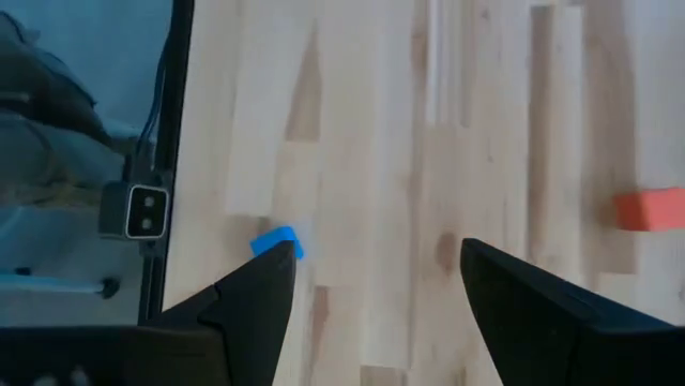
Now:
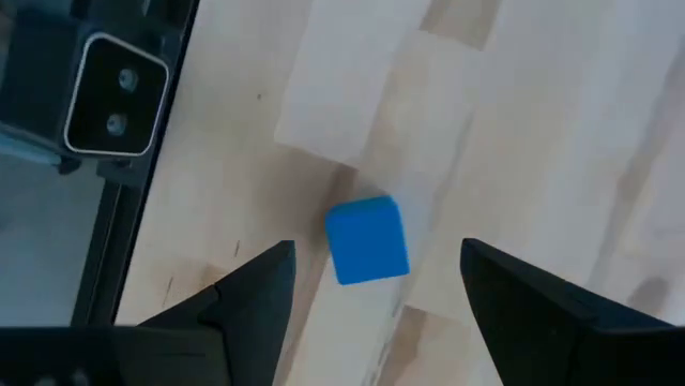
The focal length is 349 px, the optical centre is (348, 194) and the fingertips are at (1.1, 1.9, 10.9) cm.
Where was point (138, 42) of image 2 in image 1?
[151, 183]
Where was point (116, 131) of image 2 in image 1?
[146, 227]
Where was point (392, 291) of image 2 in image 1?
[305, 278]
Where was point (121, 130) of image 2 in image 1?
[149, 226]
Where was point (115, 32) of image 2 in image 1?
[141, 182]
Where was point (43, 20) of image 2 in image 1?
[112, 187]
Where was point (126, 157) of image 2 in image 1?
[154, 238]
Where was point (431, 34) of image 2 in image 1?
[292, 142]
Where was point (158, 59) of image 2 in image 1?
[162, 188]
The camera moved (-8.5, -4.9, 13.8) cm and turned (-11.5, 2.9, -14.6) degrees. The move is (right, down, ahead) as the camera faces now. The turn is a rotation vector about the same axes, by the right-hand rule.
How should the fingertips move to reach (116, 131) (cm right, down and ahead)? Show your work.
In image 1: (146, 227)
Lens distortion: small
Corrected for the turn = (146, 227) rotated by (11.5, -2.9, 14.6) degrees = (125, 100)
Disparity in y = 100 - 131 = -31 px
Pixels from centre = 100 - 194 = -94 px
Depth = (focal length · move down - pixels from centre · move ahead) / disparity = (349 · (-4.9) - (-94) · 13.8) / (-31) = (-1710.1 - (-1297.2)) / (-31) = -412.9 / (-31) = 13.3 cm
Right of the camera = (x - centre x) · depth / focal length = (116 - 348) · 13.3 / 349 = -8.8 cm
Down from the camera = (y - centre y) · depth / focal length = (131 - 194) · 13.3 / 349 = -2.4 cm
From the fingertips = (right, down, depth) - fingertips = (-8.8, -2.4, 13.3) - (1.1, 1.9, 10.9) = (-9.9, -4.3, 2.4) cm
Between the fingers? no
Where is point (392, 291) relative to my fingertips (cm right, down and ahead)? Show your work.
In image 1: (305, 278)
Lens distortion: small
Corrected for the turn = (305, 278) rotated by (11.5, -2.9, 14.6) degrees = (278, 192)
Disparity in x = 278 - 392 = -114 px
Pixels from centre = 278 - 348 = -70 px
Depth = (focal length · move right - pixels from centre · move ahead) / disparity = (349 · (-8.5) - (-70) · 13.8) / (-114) = (-2966.5 - (-966)) / (-114) = -2000.5 / (-114) = 17.5 cm
Right of the camera = (x - centre x) · depth / focal length = (392 - 348) · 17.5 / 349 = 2.2 cm
Down from the camera = (y - centre y) · depth / focal length = (291 - 194) · 17.5 / 349 = 4.9 cm
From the fingertips = (right, down, depth) - fingertips = (2.2, 4.9, 17.5) - (1.1, 1.9, 10.9) = (1.1, 3.0, 6.6) cm
Between the fingers? no
